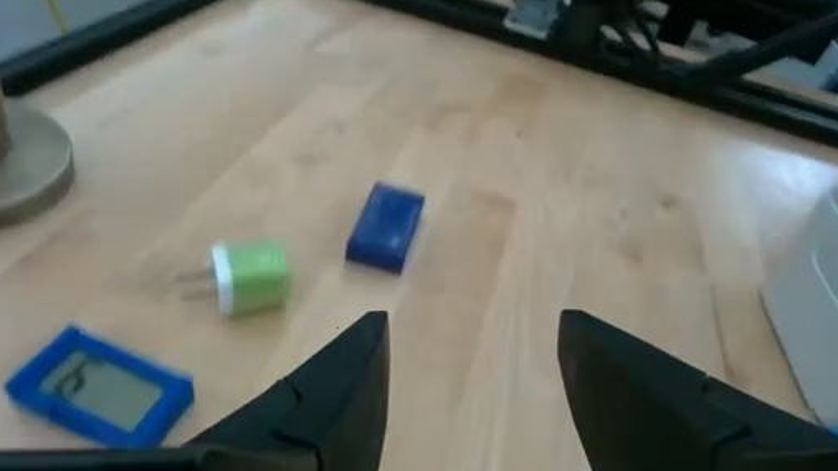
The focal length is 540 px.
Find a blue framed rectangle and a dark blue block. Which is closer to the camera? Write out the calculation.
Blue framed rectangle: pixel (98, 382), depth ≈ 22.1 cm
Dark blue block: pixel (382, 227), depth ≈ 31.9 cm
Comparison: 22.1 < 31.9
Closer: blue framed rectangle
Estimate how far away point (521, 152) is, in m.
0.444
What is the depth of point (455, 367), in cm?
27.7
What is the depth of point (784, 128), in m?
0.581
